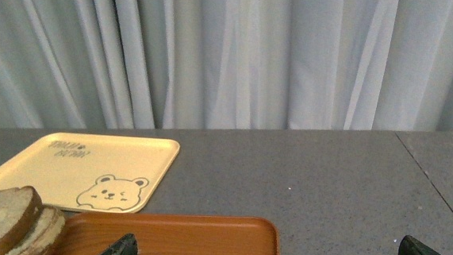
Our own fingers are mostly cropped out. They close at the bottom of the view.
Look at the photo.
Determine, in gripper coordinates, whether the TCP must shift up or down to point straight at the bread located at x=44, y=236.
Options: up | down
down
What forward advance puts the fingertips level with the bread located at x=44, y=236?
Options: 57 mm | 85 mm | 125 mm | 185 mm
185 mm
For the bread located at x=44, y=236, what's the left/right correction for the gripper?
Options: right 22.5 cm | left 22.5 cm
left 22.5 cm
